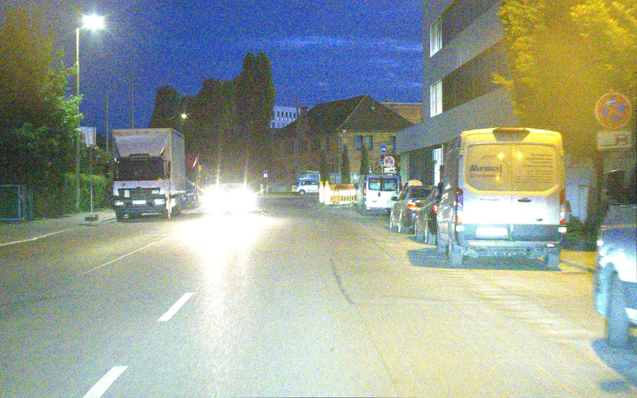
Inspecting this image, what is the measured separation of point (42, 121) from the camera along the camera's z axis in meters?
49.7

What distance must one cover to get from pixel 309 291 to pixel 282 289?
1.42 ft

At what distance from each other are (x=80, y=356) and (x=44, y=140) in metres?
38.3

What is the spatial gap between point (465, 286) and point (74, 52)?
3807 centimetres

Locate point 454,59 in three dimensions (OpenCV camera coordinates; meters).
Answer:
(7.20, -7.04, 59.46)

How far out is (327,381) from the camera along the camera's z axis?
341 inches

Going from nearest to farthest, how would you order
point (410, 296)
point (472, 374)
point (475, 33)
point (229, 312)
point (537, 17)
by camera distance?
point (472, 374), point (229, 312), point (410, 296), point (537, 17), point (475, 33)

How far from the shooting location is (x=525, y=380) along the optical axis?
8.74 m

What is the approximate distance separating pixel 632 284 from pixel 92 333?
518 cm

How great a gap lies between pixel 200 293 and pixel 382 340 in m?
4.70

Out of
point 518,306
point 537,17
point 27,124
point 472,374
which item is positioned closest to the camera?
point 472,374

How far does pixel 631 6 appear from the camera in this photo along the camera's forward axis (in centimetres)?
2154

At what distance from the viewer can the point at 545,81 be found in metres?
28.2

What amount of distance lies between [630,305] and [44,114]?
1670 inches

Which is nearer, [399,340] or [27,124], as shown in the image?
[399,340]

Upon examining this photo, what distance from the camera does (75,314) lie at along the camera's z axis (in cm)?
1273

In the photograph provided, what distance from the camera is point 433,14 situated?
223 feet

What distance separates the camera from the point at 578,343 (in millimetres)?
10876

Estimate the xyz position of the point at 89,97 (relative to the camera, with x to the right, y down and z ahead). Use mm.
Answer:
(-10445, -4473, 52413)

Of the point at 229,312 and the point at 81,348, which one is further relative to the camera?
the point at 229,312

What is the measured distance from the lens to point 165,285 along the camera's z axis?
16192 millimetres

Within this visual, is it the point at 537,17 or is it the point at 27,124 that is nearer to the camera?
the point at 537,17

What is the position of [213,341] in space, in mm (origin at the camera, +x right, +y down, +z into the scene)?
(-968, 1372, 10737)
